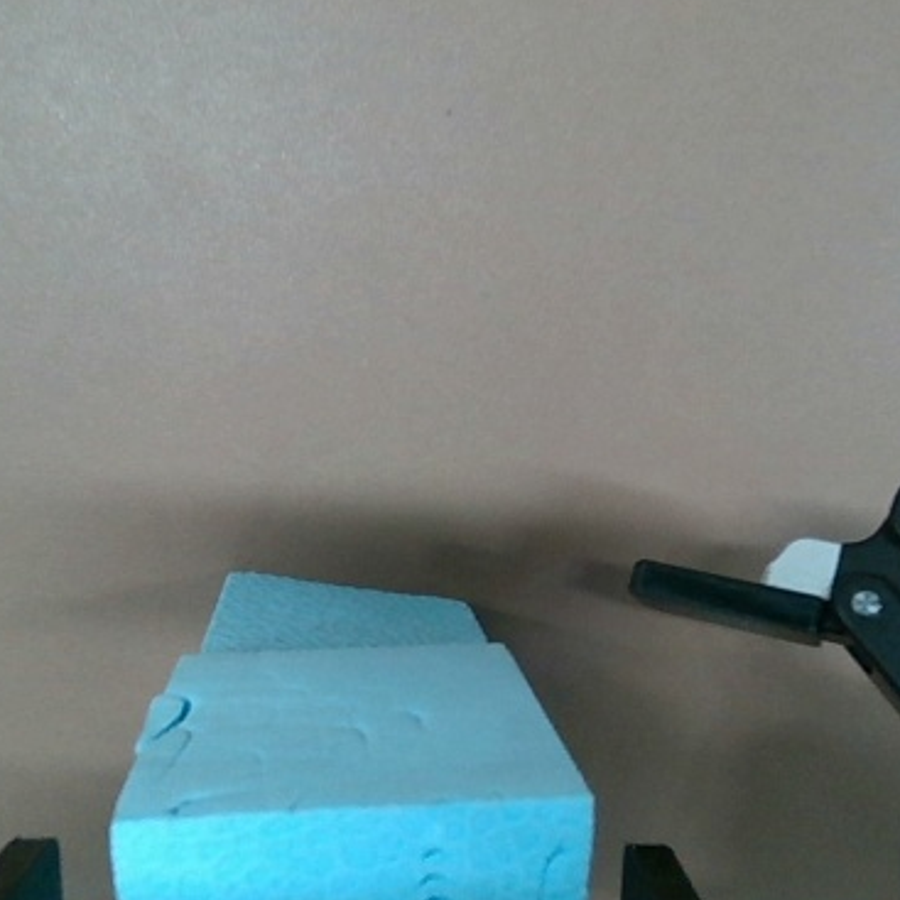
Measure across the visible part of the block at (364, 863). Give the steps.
Real span ≈ 5.4 cm
Edge pixels: (114, 863), (587, 863)
Apparent span = 587 - 114 = 473 px
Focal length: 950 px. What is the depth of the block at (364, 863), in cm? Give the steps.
Depth = focal length · real span / apparent span = 950 · 5.4 / 473 = 10.8 cm
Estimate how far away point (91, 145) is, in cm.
20.9
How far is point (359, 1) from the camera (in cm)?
20.9
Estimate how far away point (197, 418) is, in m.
0.222
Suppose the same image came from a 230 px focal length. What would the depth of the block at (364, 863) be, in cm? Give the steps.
Depth = focal length · real span / apparent span = 230 · 5.4 / 473 = 2.6 cm
